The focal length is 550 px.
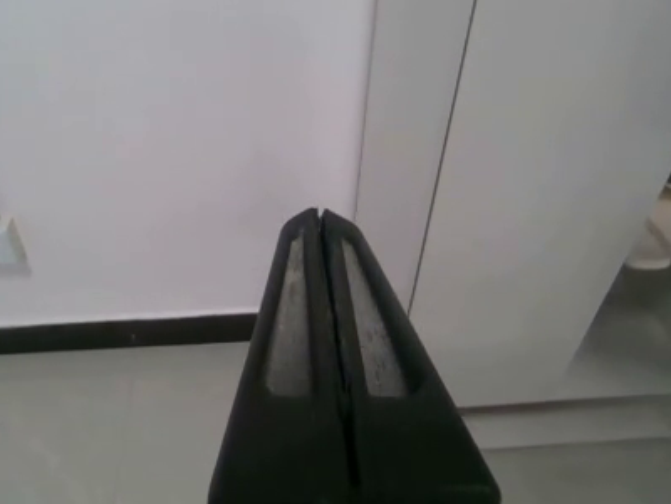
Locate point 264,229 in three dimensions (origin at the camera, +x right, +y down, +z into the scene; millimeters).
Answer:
(-109, -33, 804)

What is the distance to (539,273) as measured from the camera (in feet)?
1.95

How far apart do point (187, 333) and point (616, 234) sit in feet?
2.11

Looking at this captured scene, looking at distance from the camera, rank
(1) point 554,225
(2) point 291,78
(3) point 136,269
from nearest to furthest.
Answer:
(1) point 554,225 < (2) point 291,78 < (3) point 136,269

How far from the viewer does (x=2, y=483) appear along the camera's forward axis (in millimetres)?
726

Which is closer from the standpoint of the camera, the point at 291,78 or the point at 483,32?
the point at 483,32

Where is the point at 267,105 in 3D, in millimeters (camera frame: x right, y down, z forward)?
(-88, -188, 687)

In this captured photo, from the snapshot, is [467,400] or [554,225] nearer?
[554,225]

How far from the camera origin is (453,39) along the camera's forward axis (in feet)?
1.36

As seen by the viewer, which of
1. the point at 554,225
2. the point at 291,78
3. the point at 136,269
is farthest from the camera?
the point at 136,269

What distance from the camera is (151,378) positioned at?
862 millimetres

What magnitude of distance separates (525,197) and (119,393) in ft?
2.21

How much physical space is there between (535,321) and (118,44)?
1.921ft

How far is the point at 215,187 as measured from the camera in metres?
0.74

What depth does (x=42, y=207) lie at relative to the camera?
0.72 metres

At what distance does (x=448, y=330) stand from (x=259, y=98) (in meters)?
0.36

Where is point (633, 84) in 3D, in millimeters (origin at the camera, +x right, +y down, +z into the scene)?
(243, -137, 468)

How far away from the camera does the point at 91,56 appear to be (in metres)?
0.61

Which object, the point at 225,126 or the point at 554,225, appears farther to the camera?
the point at 225,126

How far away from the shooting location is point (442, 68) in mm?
436

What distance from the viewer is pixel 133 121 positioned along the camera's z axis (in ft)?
2.19

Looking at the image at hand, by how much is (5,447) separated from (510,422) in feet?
2.54

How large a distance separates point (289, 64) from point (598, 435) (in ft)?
2.40
